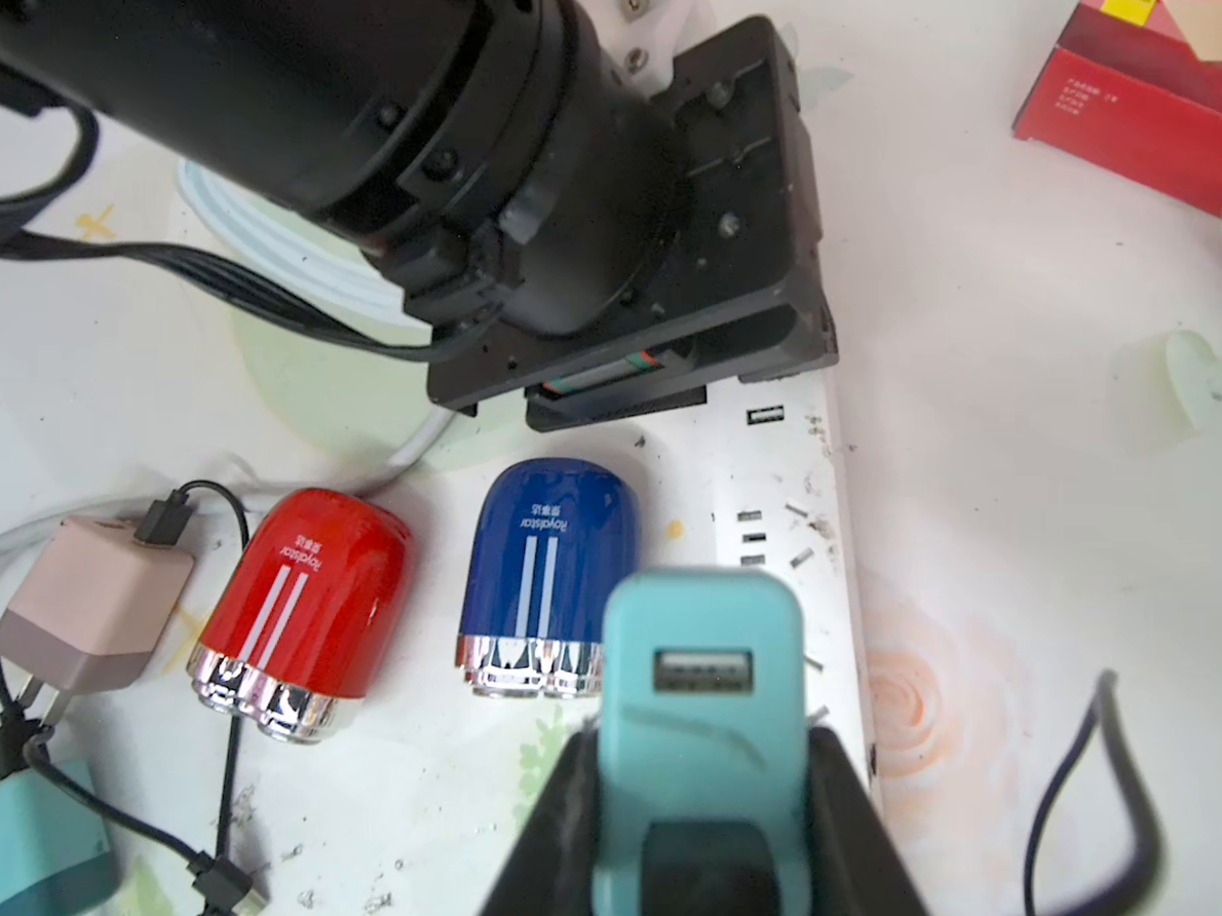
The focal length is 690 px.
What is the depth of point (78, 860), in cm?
22.2
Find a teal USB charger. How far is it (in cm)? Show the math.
Location: (700, 750)
Endpoints: (598, 760), (806, 760)
Span in the image = 806 - 598 = 208 px
Actual span ~ 2.2 cm
Distance from the camera = focal length * actual span / span in the image = 690 * 2.2 / 208 = 7.3 cm
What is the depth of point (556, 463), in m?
0.228
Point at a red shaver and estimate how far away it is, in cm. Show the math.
Location: (303, 616)
Endpoints: (233, 575), (384, 651)
Span in the image = sqrt((384 - 233)**2 + (651 - 575)**2) = 169 px
Actual span ~ 5.3 cm
Distance from the camera = focal length * actual span / span in the image = 690 * 5.3 / 169 = 21.6 cm
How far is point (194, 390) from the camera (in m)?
0.283
